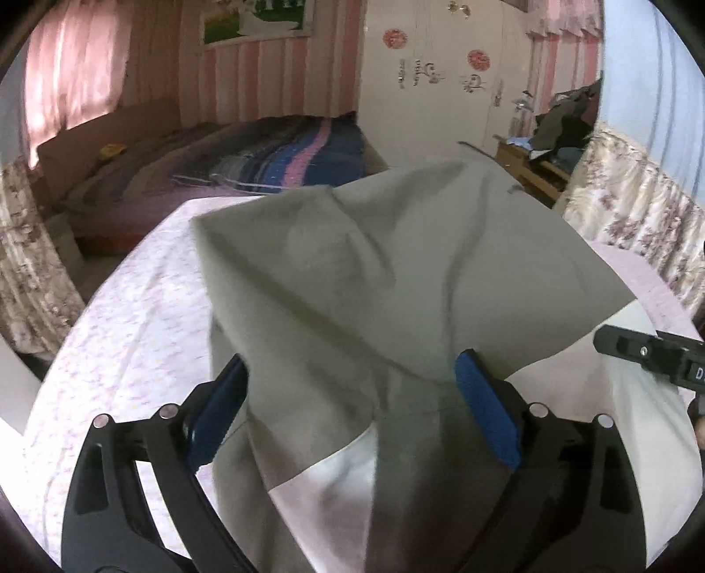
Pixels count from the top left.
pixel of the pink patterned sheet: (132, 335)
pixel of the striped blue blanket: (282, 163)
white wardrobe pixel: (432, 88)
